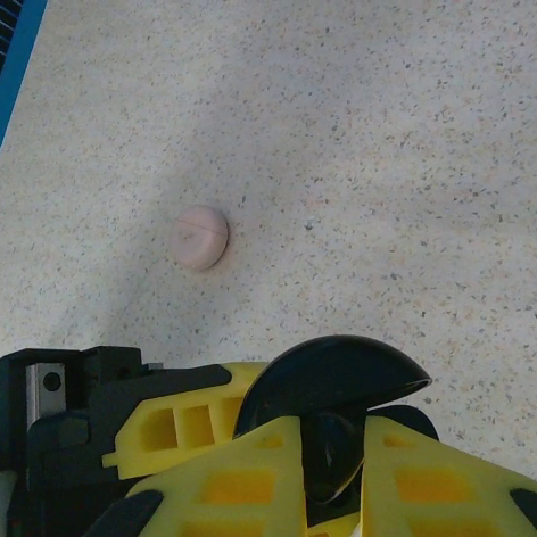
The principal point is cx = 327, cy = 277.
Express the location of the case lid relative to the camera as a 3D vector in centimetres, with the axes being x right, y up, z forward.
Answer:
0.1, -2.1, 9.9
